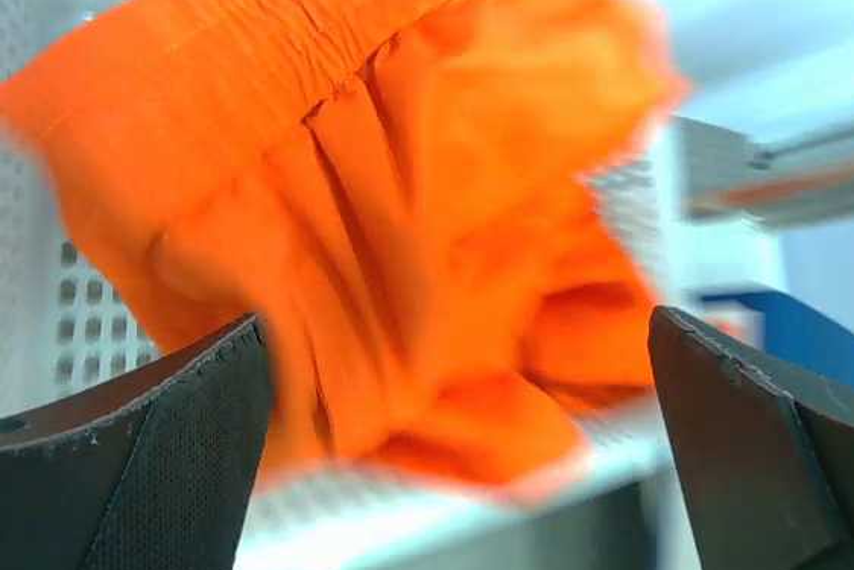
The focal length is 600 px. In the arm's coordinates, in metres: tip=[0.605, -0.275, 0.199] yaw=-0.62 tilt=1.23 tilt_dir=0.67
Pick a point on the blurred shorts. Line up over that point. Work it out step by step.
Blurred shorts: pixel (412, 224)
Where the gripper would land: (409, 325)
Error right in the image ≈ -0.004 m
Error up in the image ≈ 0.028 m
Image right, in the arm's axes = (cos(yaw), sin(yaw)) = (cos(-0.62), sin(-0.62)) = (0.814, -0.581)
Image up, in the arm's axes = (-sin(yaw), cos(yaw)) = (0.581, 0.814)
Move = error right · image right + error up · image up = -0.004 · (0.814, -0.581) + 0.028 · (0.581, 0.814) = (0.013, 0.025) m
New position = tip + move = (0.605, -0.275) + (0.013, 0.025) = (0.618, -0.250) m
Distance to move = √(0.013² + 0.025²) = 0.028 m
Lined up already (within 0.02 m)? 0.028 ≥ 0.02, so no
